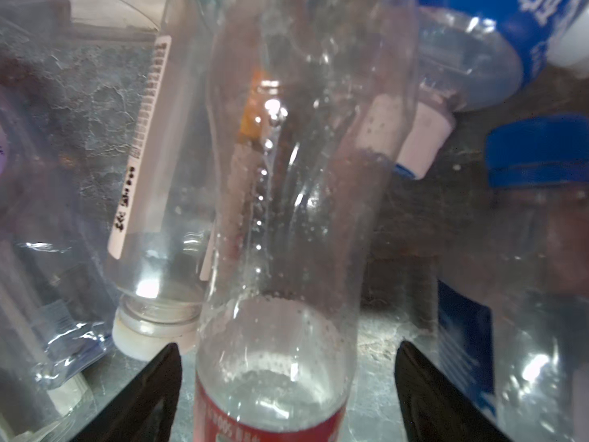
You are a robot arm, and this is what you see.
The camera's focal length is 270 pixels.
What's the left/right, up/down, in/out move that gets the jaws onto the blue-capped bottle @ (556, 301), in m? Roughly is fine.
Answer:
right by 0.09 m, up by 0.02 m, forward by 0.00 m
